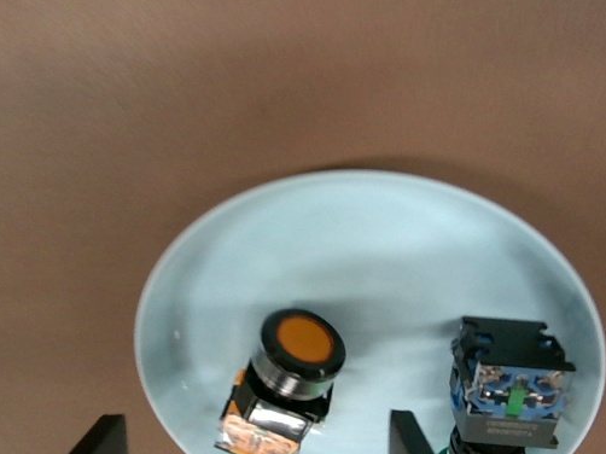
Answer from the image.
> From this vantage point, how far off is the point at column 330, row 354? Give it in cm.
about 17.1 cm
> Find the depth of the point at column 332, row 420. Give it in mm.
about 213 mm
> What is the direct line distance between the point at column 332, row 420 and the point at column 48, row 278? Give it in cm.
about 14.3 cm
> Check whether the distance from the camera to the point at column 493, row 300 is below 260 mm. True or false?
true
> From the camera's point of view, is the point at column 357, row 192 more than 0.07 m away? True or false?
true
